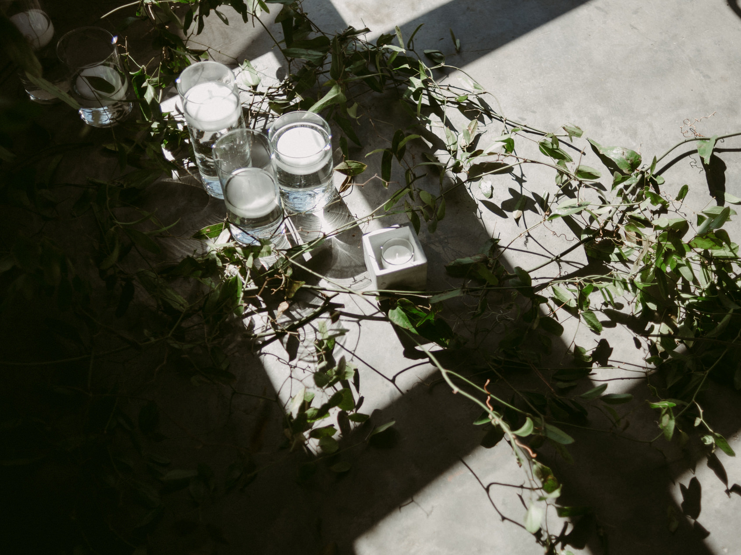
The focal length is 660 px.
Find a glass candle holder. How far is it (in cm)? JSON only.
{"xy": [209, 114], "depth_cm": 82.3}
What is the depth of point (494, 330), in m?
0.84
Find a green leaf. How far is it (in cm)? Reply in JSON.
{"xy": [617, 157], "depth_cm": 92.1}
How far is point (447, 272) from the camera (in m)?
0.87
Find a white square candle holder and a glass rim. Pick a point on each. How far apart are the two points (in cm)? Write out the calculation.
White square candle holder: pixel (394, 254), depth ≈ 81.4 cm
Glass rim: pixel (309, 121), depth ≈ 85.1 cm
Gap in the image plane ≈ 20.5 cm
Depth gap = 85.1 - 81.4 = 3.7 cm
Straight-line distance = √(gap in the image plane² + depth gap²) = √(20.5² + 3.7²) = 20.8 cm
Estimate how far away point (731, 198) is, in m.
0.92
